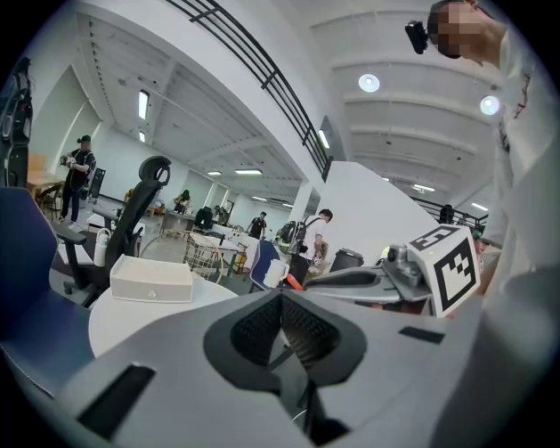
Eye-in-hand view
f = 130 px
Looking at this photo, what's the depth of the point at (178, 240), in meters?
The depth is 3.255 meters.

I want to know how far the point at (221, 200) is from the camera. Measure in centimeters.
553.7 centimeters, roughly.

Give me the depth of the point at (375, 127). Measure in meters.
Approximately 3.942 meters.

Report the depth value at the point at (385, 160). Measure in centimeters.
Approximately 524.5 centimeters.

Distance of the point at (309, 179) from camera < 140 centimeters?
No

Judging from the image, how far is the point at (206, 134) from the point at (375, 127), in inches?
231.8 inches or so.

